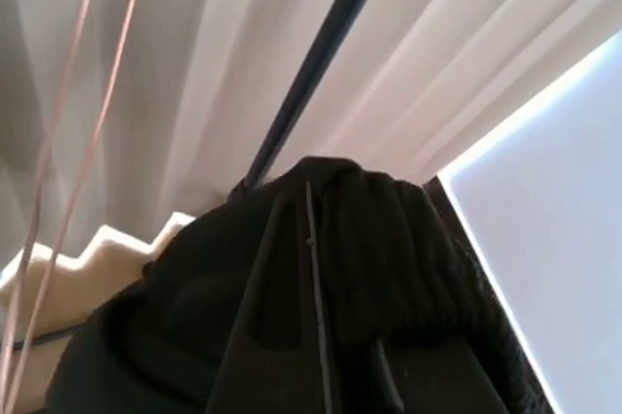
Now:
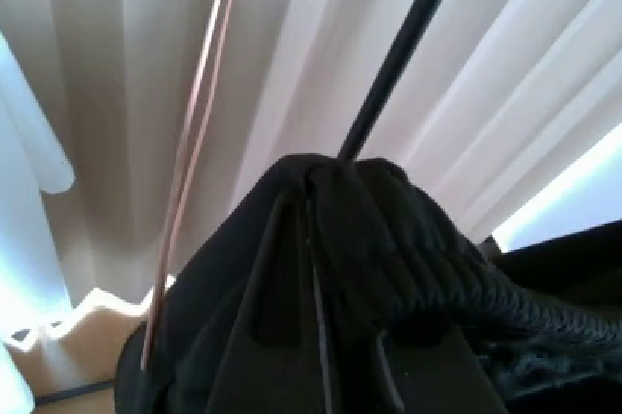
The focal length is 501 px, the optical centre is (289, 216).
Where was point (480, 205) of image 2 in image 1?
[428, 152]
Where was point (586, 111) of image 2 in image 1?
[537, 64]
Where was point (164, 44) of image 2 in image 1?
[73, 2]
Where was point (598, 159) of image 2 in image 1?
[545, 111]
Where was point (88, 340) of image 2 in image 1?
[25, 292]
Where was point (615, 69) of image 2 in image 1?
[569, 23]
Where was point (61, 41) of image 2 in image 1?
out of view
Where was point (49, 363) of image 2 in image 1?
out of view
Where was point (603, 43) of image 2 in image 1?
out of view
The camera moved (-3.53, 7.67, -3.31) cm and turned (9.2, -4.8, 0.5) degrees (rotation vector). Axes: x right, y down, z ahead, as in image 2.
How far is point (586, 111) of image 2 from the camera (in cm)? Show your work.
In image 1: (537, 64)
Lens distortion: small
Without the rotation = (537, 64) rotated by (-9.2, 4.8, -0.5) degrees = (580, 141)
Disparity in y = 141 - 111 = 30 px
Pixels from centre = 141 - 216 = -75 px
Depth = (focal length · move down - pixels from centre · move ahead) / disparity = (501 · 7.67 - (-75) · (-3.31)) / 30 = (3842.67 - 248.25) / 30 = 3594.42 / 30 = 119.8 cm
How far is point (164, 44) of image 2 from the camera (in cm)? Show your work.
In image 1: (73, 2)
Lens distortion: small
Without the rotation = (73, 2) rotated by (-9.2, 4.8, -0.5) degrees = (129, 98)
Disparity in y = 98 - 44 = 54 px
Pixels from centre = 98 - 216 = -118 px
Depth = (focal length · move down - pixels from centre · move ahead) / disparity = (501 · 7.67 - (-118) · (-3.31)) / 54 = (3842.67 - 390.58) / 54 = 3452.09 / 54 = 63.9 cm
